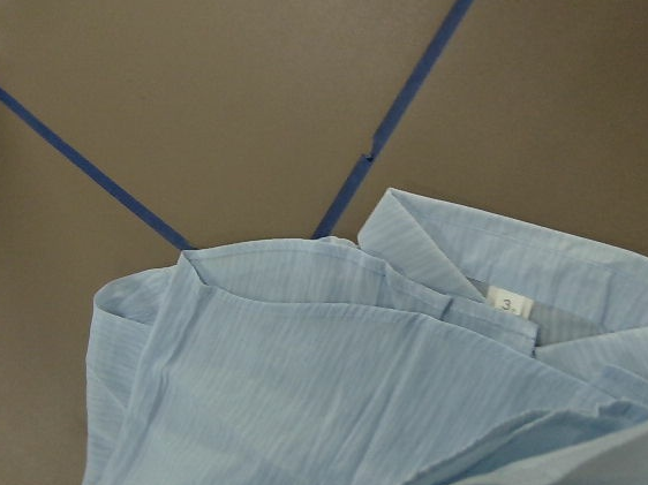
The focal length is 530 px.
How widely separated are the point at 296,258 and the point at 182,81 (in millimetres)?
167

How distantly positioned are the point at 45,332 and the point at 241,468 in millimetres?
212

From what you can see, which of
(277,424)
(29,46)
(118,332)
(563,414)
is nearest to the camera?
(563,414)

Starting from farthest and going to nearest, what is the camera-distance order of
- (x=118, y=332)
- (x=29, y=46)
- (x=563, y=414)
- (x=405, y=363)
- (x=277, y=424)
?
1. (x=29, y=46)
2. (x=118, y=332)
3. (x=277, y=424)
4. (x=405, y=363)
5. (x=563, y=414)

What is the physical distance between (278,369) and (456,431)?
0.12m

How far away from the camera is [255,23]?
1.254 feet

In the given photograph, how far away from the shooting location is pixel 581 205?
0.966 feet

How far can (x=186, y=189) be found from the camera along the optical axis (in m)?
0.40

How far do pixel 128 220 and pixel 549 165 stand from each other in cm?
30.7

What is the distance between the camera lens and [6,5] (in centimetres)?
49.0

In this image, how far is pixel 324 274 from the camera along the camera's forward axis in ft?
1.15

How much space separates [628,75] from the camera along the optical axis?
28.7 cm

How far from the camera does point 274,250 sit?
365 mm

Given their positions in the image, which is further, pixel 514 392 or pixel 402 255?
pixel 402 255

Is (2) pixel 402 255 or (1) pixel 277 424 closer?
(2) pixel 402 255

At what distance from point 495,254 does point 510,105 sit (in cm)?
8.8

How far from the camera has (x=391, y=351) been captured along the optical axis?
329mm

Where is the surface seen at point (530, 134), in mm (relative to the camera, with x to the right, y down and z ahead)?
(120, -63, 307)

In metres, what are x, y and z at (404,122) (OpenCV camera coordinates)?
(0.051, -0.076, 0.336)

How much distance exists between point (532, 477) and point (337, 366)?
0.15 meters

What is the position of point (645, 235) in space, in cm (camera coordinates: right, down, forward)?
(17.3, -0.4, 28.2)

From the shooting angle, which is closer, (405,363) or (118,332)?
(405,363)

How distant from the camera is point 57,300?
44.8 cm
